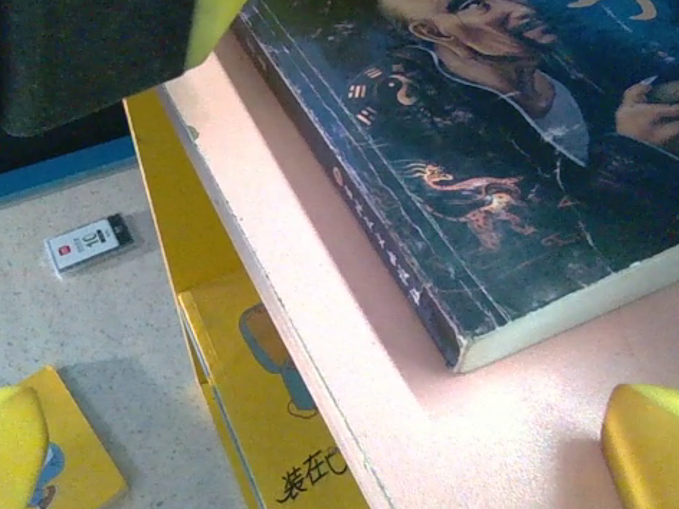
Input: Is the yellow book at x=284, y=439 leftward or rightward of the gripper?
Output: left
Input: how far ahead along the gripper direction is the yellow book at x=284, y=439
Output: 17.2 centimetres
